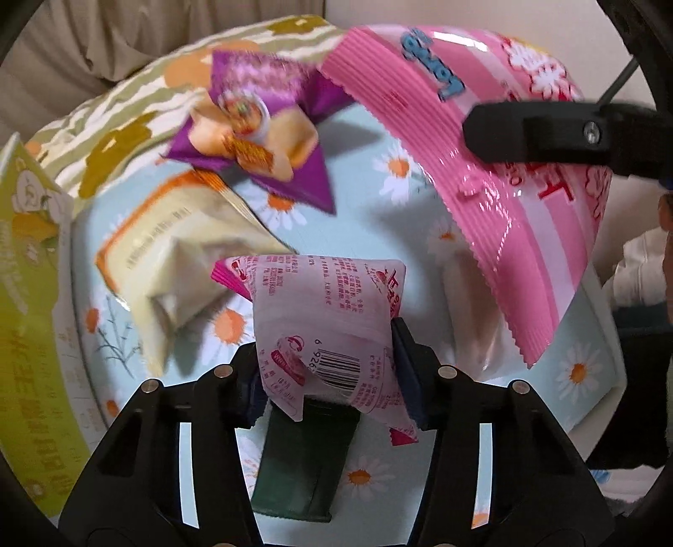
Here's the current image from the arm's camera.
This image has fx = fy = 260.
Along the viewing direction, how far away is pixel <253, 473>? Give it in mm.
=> 113
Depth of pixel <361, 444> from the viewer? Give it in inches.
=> 5.0
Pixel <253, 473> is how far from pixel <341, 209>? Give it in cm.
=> 19.1
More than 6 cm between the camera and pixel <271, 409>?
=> Yes.
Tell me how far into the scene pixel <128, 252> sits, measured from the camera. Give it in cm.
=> 10.3
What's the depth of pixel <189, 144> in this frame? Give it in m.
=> 0.149
